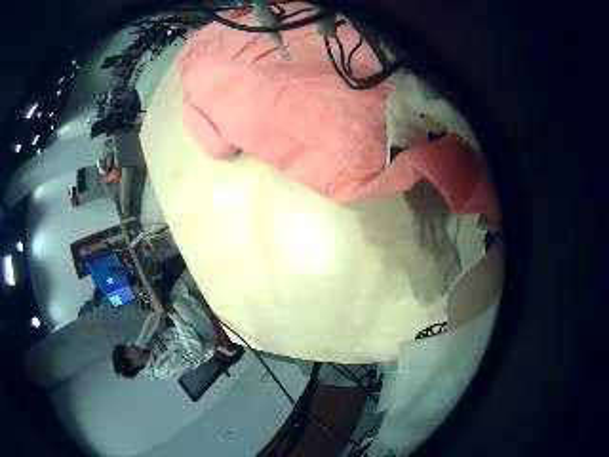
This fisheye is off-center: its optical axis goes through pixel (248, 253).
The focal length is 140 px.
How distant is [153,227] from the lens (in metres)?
2.527

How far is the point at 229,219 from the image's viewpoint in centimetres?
20.9

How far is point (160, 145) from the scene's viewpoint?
26.0 centimetres

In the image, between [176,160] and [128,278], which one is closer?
[176,160]

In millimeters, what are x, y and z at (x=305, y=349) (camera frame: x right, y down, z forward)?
(101, 171, 213)

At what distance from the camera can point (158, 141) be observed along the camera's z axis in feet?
0.853

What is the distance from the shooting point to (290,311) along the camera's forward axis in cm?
20.3

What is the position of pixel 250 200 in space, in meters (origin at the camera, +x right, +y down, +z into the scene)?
(0.002, -0.067, 0.175)

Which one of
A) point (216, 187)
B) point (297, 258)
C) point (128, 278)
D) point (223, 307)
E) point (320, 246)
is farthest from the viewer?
point (128, 278)

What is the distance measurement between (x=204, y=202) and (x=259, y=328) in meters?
0.263

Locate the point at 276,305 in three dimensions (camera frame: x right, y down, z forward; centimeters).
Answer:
(4.4, 8.3, 21.5)

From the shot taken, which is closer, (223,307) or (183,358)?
(223,307)

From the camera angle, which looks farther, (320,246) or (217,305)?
(217,305)

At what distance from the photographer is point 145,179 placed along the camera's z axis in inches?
88.97

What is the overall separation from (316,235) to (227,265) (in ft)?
0.538

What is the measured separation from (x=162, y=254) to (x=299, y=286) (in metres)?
1.104

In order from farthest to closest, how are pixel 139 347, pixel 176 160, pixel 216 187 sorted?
pixel 139 347 → pixel 176 160 → pixel 216 187

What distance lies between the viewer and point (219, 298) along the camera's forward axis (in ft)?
1.056

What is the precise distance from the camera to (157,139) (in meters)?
0.263

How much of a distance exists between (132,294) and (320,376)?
2134mm

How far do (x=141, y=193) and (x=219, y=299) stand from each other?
143.24 inches

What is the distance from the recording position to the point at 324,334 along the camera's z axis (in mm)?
177

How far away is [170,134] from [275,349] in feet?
1.706
